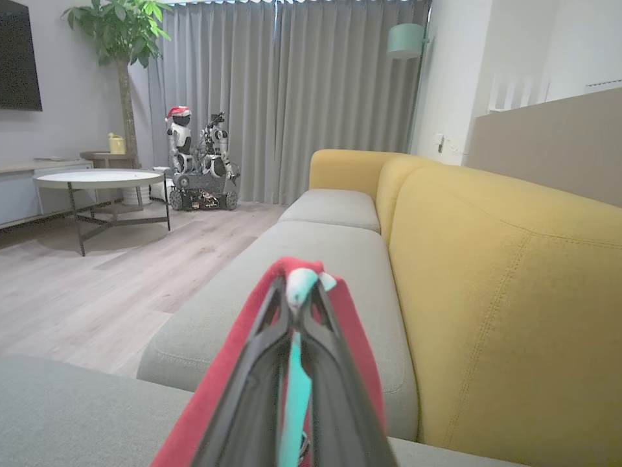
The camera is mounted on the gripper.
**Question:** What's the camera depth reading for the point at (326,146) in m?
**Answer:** 3.62 metres

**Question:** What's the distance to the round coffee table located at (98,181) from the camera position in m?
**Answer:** 1.84 metres

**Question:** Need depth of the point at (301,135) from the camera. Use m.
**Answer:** 3.63 metres

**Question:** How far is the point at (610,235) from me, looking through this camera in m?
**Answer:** 0.41 metres

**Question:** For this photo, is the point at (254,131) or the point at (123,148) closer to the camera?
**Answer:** the point at (123,148)

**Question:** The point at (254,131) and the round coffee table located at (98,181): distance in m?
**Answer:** 2.12 metres

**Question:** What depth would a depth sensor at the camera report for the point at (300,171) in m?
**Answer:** 3.73 metres

